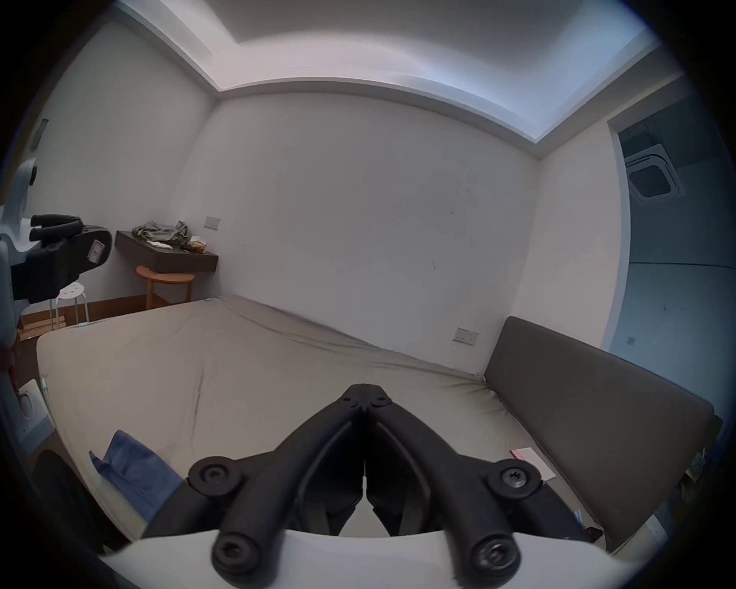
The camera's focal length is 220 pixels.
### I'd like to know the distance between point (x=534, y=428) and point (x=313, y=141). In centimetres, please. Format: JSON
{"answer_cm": 227.6}

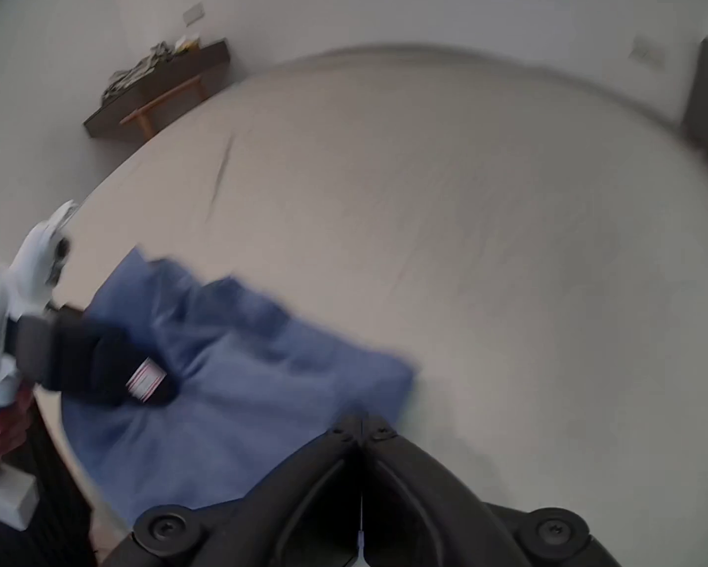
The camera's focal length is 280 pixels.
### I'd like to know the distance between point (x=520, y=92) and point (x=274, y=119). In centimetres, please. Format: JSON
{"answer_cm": 58.5}

